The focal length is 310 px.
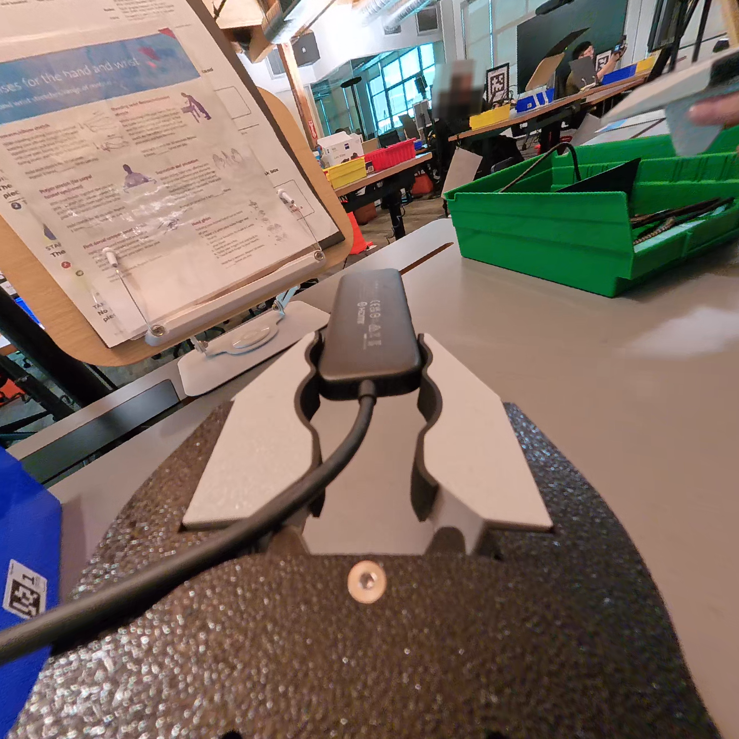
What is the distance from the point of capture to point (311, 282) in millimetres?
2786

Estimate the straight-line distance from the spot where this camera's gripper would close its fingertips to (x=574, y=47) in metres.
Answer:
5.90

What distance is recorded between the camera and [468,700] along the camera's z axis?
39 millimetres

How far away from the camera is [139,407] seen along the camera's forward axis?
16.44 inches

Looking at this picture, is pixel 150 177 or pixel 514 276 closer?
pixel 150 177

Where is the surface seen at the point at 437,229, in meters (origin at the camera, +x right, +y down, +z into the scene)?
(0.157, -0.322, 0.714)

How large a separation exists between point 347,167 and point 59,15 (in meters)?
1.71

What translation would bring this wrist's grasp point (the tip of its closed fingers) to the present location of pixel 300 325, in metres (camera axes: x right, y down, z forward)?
(-0.108, -0.053, 0.327)

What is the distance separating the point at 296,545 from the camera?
0.192 ft

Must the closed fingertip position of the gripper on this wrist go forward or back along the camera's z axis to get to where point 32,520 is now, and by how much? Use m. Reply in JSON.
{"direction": "forward", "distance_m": 0.090}

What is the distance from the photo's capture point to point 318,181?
1.319 feet

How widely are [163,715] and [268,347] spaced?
0.43m

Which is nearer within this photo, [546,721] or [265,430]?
[546,721]

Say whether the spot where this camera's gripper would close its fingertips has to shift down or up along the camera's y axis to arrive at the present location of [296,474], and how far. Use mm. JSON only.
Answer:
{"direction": "down", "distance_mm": 39}

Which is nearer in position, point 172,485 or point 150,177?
point 172,485

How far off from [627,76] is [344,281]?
18.342ft

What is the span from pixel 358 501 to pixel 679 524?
174 mm

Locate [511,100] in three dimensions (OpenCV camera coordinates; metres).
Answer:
(1.536, -2.907, 3.348)

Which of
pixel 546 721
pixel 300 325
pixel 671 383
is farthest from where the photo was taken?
pixel 300 325

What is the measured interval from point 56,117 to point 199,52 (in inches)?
6.79

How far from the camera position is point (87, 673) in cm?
4.3

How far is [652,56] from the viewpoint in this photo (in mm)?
3466

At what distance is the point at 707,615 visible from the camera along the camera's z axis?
0.419 ft

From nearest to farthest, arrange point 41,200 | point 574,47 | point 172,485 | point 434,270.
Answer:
point 172,485
point 41,200
point 434,270
point 574,47

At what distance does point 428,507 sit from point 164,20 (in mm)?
550

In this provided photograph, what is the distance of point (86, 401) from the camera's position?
0.65 meters

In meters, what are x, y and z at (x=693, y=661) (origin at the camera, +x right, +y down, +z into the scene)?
(0.125, 0.112, 0.120)
